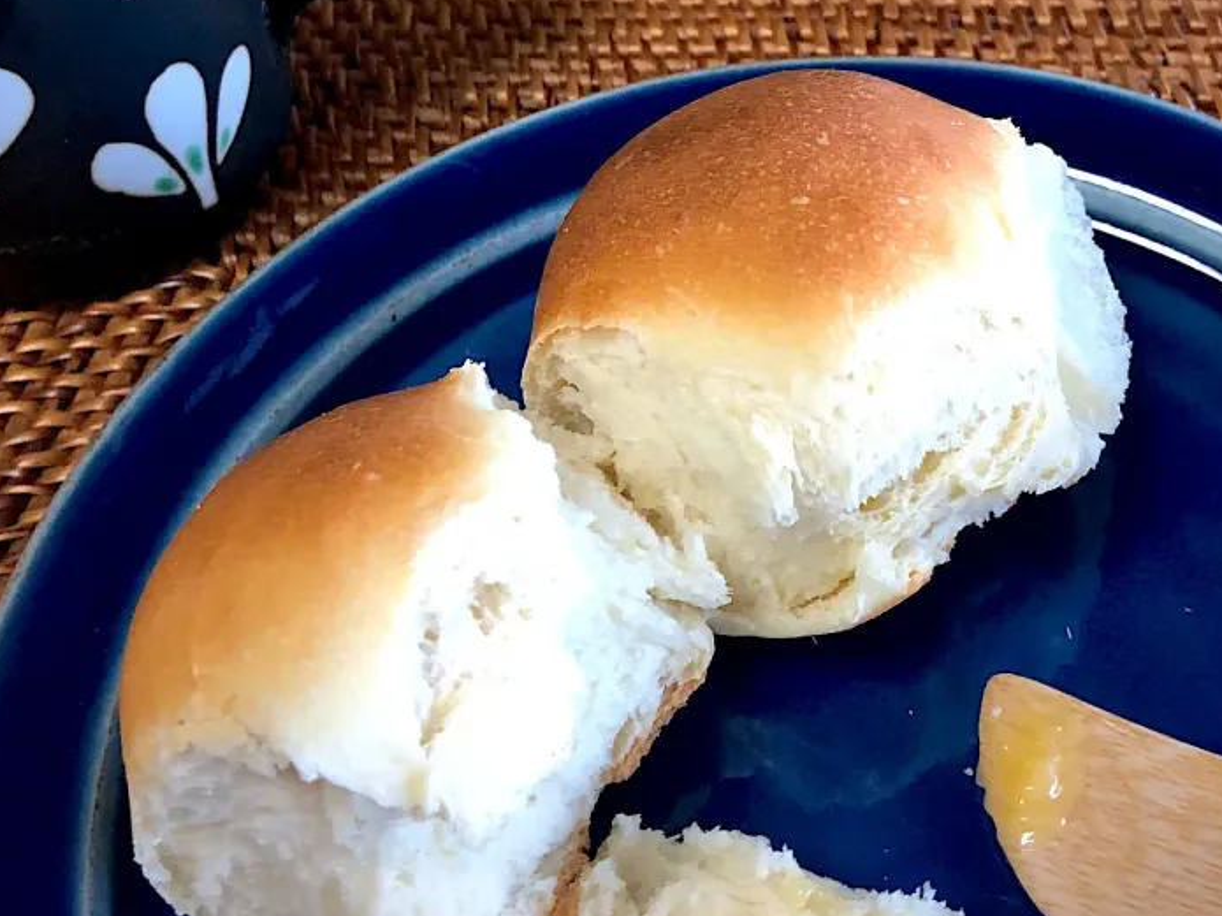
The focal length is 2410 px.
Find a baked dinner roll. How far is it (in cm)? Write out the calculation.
Location: (823, 340)
Endpoints: (523, 371), (1119, 313)
Size in the image = √((1119 − 523)² + (371 − 313)²) = 599 px
True size ≈ 8.2 cm
Depth = focal length × true size / size in the image = 2410 × 8.2 / 599 = 33.0 cm
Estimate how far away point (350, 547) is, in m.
0.30
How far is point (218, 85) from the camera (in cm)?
38.0
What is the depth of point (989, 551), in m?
0.34
